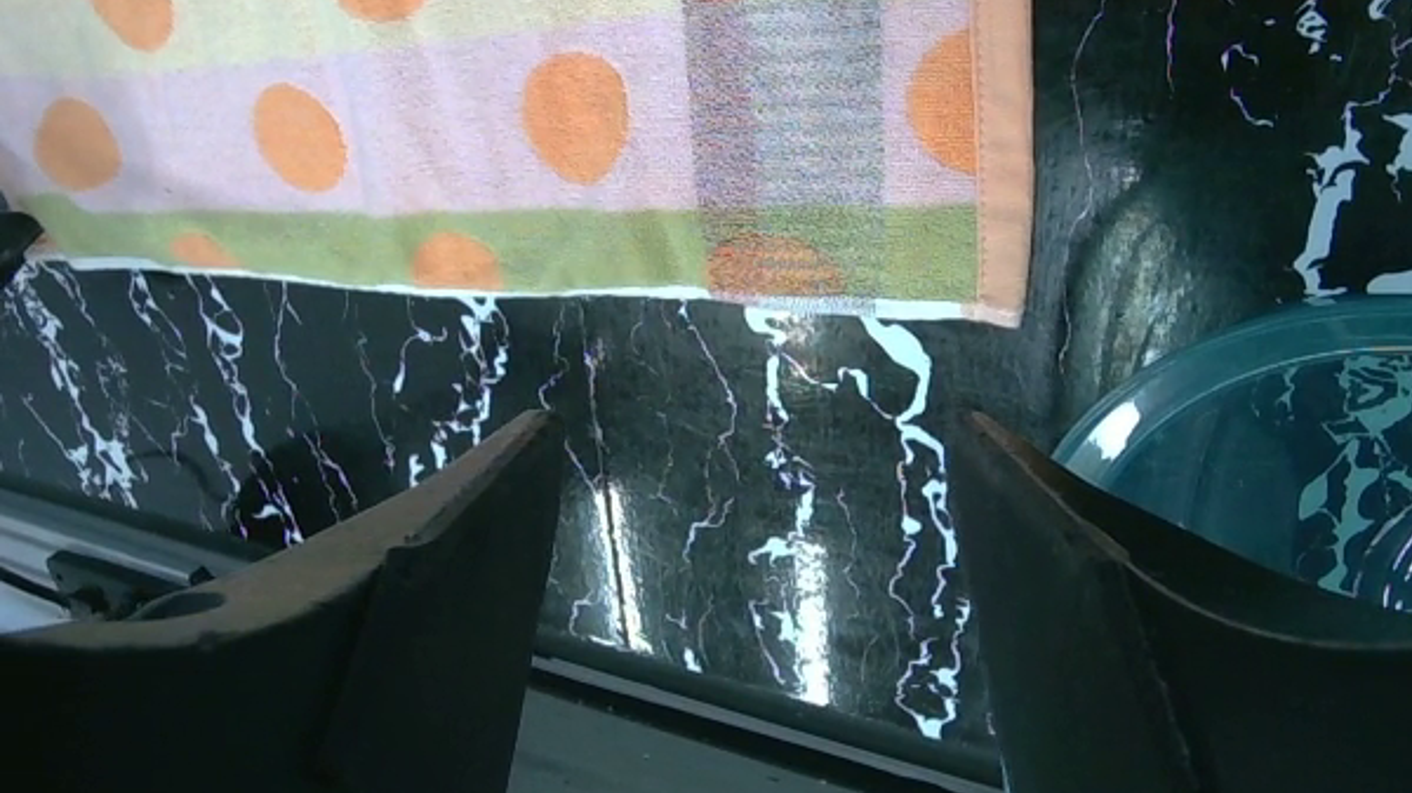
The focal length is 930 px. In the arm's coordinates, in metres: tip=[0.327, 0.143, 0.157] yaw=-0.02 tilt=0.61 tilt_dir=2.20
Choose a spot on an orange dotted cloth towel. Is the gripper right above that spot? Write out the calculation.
Orange dotted cloth towel: at (521, 15)
Where the gripper would land: (947, 198)
Offset right in the picture ≈ -0.141 m
Offset up in the picture ≈ 0.050 m
Picture right, in the arm's axes = (cos(yaw), sin(yaw)) = (cos(-0.02), sin(-0.02)) = (1.000, -0.020)
Picture up, in the arm's axes = (-sin(yaw), cos(yaw)) = (0.020, 1.000)
Move = offset right * picture right + offset up * picture up = -0.141 * (1.000, -0.020) + 0.050 * (0.020, 1.000) = (-0.140, 0.053) m
Target = tip + move = (0.327, 0.143) + (-0.140, 0.053) = (0.187, 0.196) m
Length of the move = sqrt((-0.140)^2 + 0.053^2) = 0.150 m
Lined up (within 0.02 m)? 0.150 >= 0.02, so no
